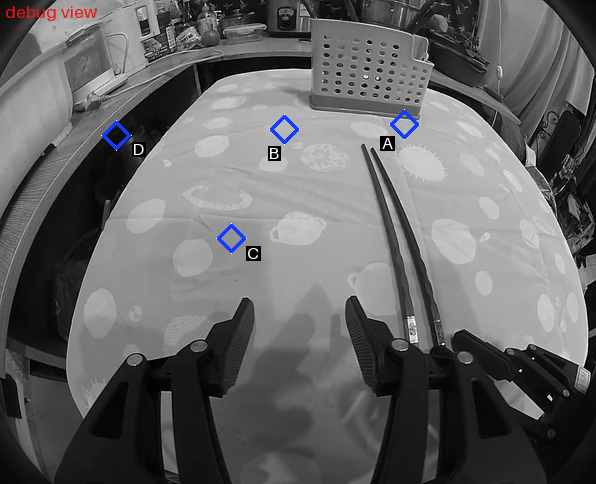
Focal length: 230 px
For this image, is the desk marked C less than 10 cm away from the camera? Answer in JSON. {"value": false}
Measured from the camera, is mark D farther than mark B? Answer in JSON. {"value": true}
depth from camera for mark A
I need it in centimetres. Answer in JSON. {"value_cm": 28.9}
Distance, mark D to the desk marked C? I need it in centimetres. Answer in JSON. {"value_cm": 48.0}
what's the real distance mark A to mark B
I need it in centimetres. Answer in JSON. {"value_cm": 18.4}
